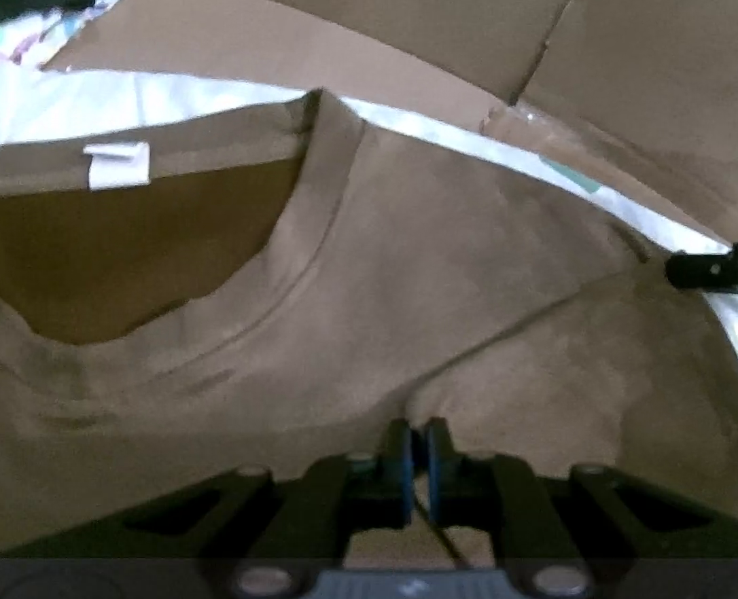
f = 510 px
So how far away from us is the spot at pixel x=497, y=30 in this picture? 26.3 cm
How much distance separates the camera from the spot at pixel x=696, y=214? 27.6 cm
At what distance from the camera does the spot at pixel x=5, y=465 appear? 12.1 cm
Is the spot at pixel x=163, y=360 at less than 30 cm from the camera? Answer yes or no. yes
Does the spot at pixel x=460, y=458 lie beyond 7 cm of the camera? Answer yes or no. yes
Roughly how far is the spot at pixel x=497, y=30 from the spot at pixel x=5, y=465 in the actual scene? 31.9 cm
